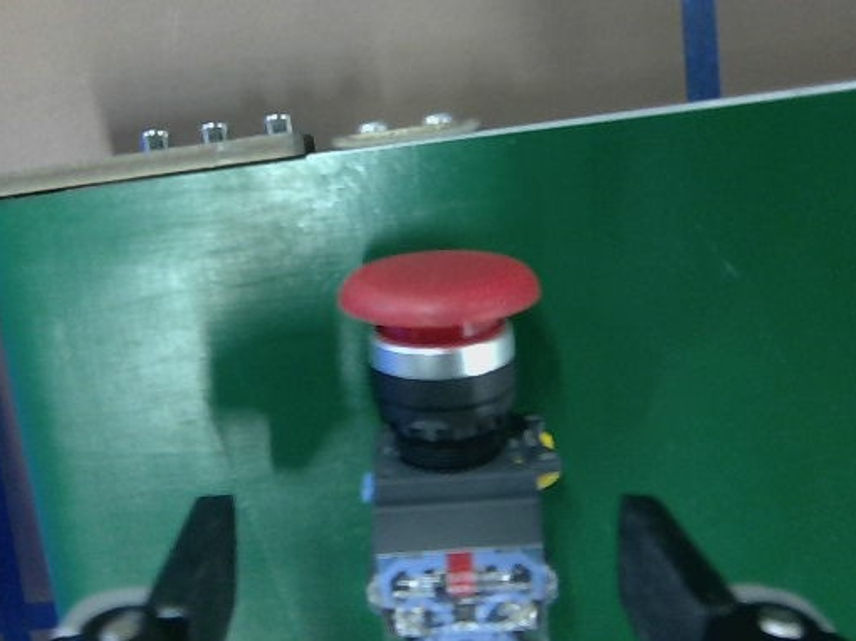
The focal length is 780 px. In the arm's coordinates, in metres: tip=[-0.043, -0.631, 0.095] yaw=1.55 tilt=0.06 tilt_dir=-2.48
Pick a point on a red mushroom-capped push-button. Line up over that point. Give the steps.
Red mushroom-capped push-button: pixel (435, 296)
Going straight down, the gripper lands at: (435, 523)
Gap right in the image ≈ 0.000 m
Gap up in the image ≈ 0.047 m
Image right, in the arm's axes = (cos(yaw), sin(yaw)) = (cos(1.55), sin(1.55)) = (0.021, 1.000)
Image up, in the arm's axes = (-sin(yaw), cos(yaw)) = (-1.000, 0.021)
Move = gap right * image right + gap up * image up = 0.000 * (0.021, 1.000) + 0.047 * (-1.000, 0.021) = (-0.047, 0.001) m
Goal = tip + move = (-0.043, -0.631) + (-0.047, 0.001) = (-0.090, -0.630) m
Distance to move = sqrt((-0.047)^2 + 0.001^2) = 0.047 m
Lined up already (within 0.02 m)? 0.047 >= 0.02, so no
